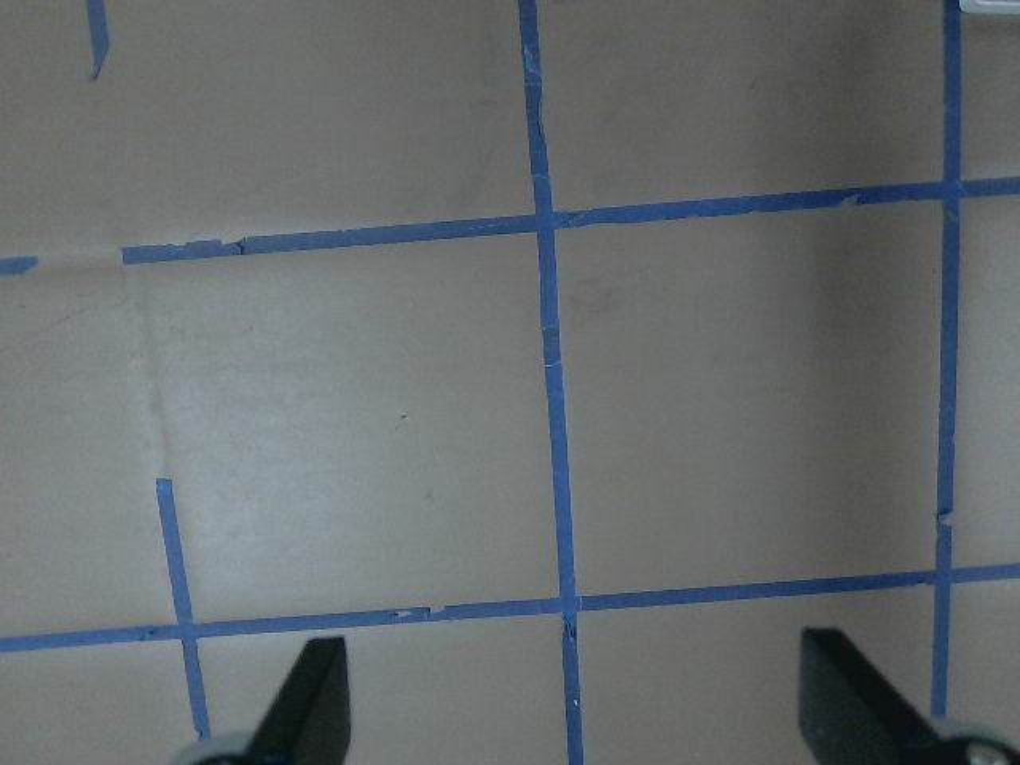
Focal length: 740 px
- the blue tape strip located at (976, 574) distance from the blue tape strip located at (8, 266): 24.8 inches.
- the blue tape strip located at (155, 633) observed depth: 18.9 inches.
